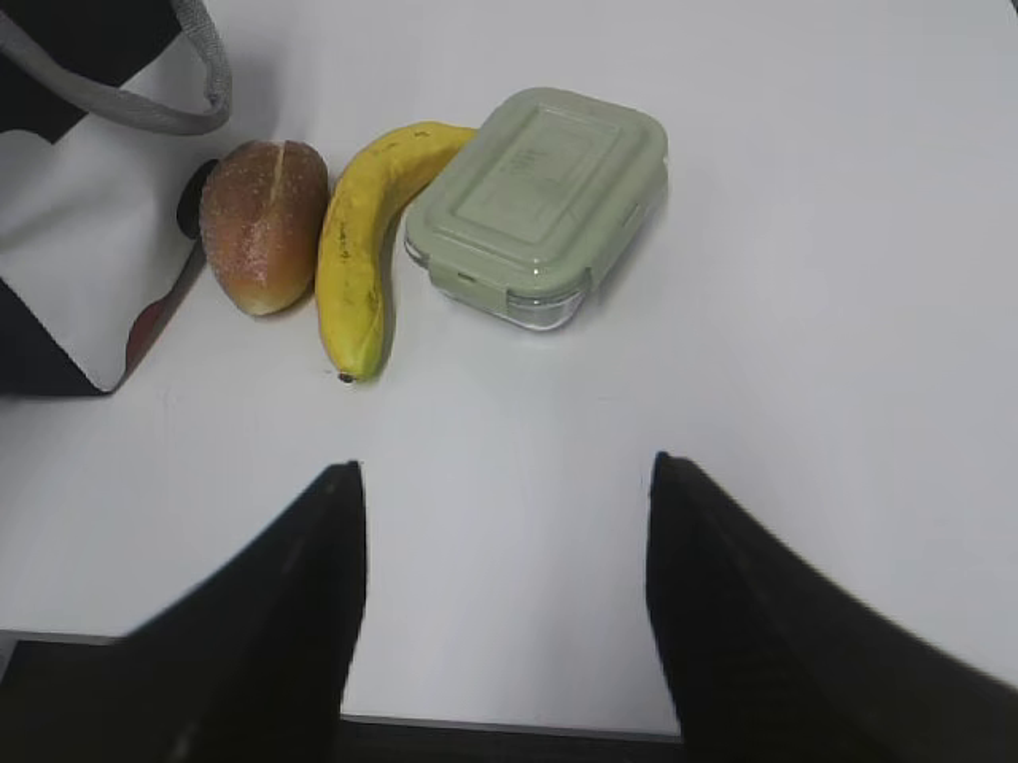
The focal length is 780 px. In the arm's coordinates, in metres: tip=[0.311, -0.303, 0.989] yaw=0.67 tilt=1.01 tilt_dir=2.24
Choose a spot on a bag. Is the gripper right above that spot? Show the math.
Bag: pixel (97, 158)
Where the gripper would land: (496, 732)
Gap right in the picture ≈ -0.193 m
Gap up in the picture ≈ 0.250 m
Picture right, in the arm's axes = (cos(yaw), sin(yaw)) = (cos(0.67), sin(0.67)) = (0.784, 0.621)
Picture up, in the arm's axes = (-sin(yaw), cos(yaw)) = (-0.621, 0.784)
Move = gap right × picture right + gap up × picture up = -0.193 × (0.784, 0.621) + 0.250 × (-0.621, 0.784) = (-0.307, 0.076) m
New position = tip + move = (0.311, -0.303) + (-0.307, 0.076) = (0.004, -0.227) m
Length of the move = √((-0.307)² + 0.076²) = 0.316 m
Lined up (within 0.02 m)? 0.316 ≥ 0.02, so no
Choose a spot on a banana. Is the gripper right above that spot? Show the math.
Banana: pixel (404, 159)
Where the gripper would land: (496, 732)
Gap right in the picture ≈ -0.052 m
Gap up in the picture ≈ 0.306 m
Picture right, in the arm's axes = (cos(yaw), sin(yaw)) = (cos(0.67), sin(0.67)) = (0.784, 0.621)
Picture up, in the arm's axes = (-sin(yaw), cos(yaw)) = (-0.621, 0.784)
Move = gap right × picture right + gap up × picture up = -0.052 × (0.784, 0.621) + 0.306 × (-0.621, 0.784) = (-0.231, 0.208) m
New position = tip + move = (0.311, -0.303) + (-0.231, 0.208) = (0.080, -0.095) m
Length of the move = √((-0.231)² + 0.208²) = 0.311 m
Lined up (within 0.02 m)? 0.311 ≥ 0.02, so no
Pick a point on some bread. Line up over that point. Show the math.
Bread: pixel (266, 191)
Where the gripper would land: (496, 732)
Gap right in the picture ≈ -0.120 m
Gap up in the picture ≈ 0.258 m
Picture right, in the arm's axes = (cos(yaw), sin(yaw)) = (cos(0.67), sin(0.67)) = (0.784, 0.621)
Picture up, in the arm's axes = (-sin(yaw), cos(yaw)) = (-0.621, 0.784)
Move = gap right × picture right + gap up × picture up = -0.120 × (0.784, 0.621) + 0.258 × (-0.621, 0.784) = (-0.254, 0.128) m
New position = tip + move = (0.311, -0.303) + (-0.254, 0.128) = (0.057, -0.175) m
Length of the move = √((-0.254)² + 0.128²) = 0.284 m
Lined up to begin with (within 0.02 m)? 0.284 ≥ 0.02, so no
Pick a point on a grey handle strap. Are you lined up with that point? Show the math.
Grey handle strap: pixel (121, 107)
Where the gripper would land: (496, 732)
Gap right in the picture ≈ -0.173 m
Gap up in the picture ≈ 0.255 m
Picture right, in the arm's axes = (cos(yaw), sin(yaw)) = (cos(0.67), sin(0.67)) = (0.784, 0.621)
Picture up, in the arm's axes = (-sin(yaw), cos(yaw)) = (-0.621, 0.784)
Move = gap right × picture right + gap up × picture up = -0.173 × (0.784, 0.621) + 0.255 × (-0.621, 0.784) = (-0.294, 0.092) m
New position = tip + move = (0.311, -0.303) + (-0.294, 0.092) = (0.017, -0.211) m
Length of the move = √((-0.294)² + 0.092²) = 0.308 m
Lined up (within 0.02 m)? 0.308 ≥ 0.02, so no
